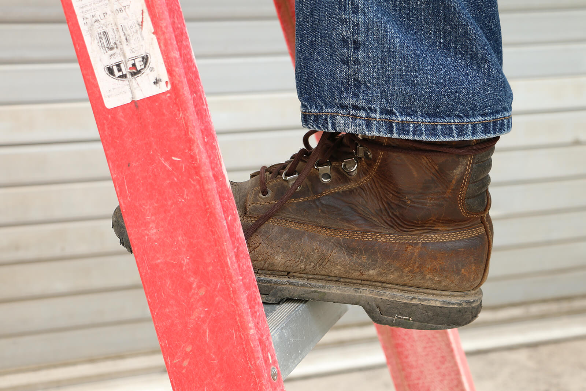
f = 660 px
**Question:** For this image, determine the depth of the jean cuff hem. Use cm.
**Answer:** 47.5 centimetres

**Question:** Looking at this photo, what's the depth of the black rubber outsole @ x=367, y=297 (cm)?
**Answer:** 55.2 centimetres

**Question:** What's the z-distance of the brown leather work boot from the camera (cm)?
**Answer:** 55.1 centimetres

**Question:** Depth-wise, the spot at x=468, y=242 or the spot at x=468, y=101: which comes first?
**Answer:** the spot at x=468, y=101

